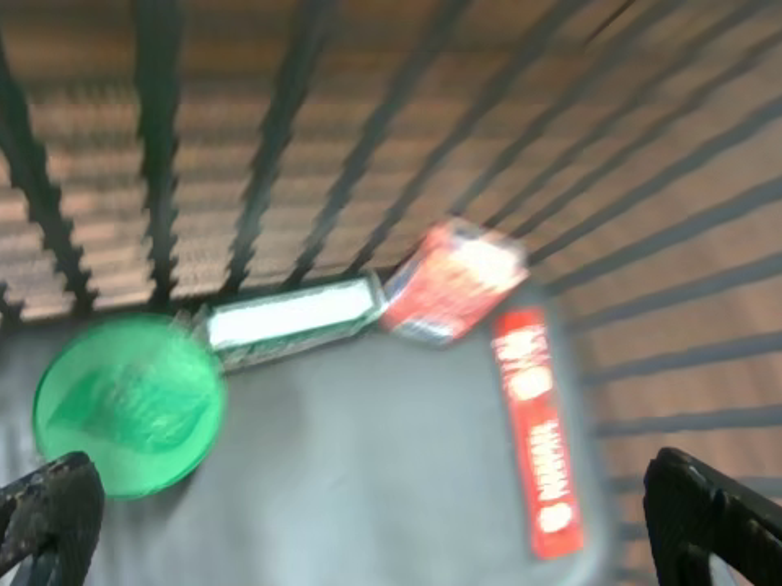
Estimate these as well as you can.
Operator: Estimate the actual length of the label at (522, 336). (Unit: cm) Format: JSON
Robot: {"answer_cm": 15.5}
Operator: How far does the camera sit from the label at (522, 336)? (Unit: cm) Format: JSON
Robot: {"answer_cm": 35.0}
